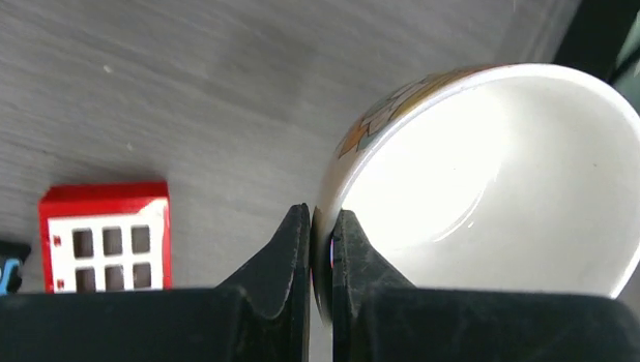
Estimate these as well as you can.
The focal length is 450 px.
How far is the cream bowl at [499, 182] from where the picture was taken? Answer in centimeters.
18.4 centimeters
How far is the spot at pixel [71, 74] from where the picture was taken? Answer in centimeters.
24.3 centimeters
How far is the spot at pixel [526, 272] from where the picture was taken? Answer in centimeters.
17.6 centimeters
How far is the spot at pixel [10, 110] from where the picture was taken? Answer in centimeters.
23.8 centimeters
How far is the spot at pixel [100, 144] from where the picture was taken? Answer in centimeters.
25.8 centimeters
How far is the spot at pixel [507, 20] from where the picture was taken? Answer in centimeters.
33.0 centimeters
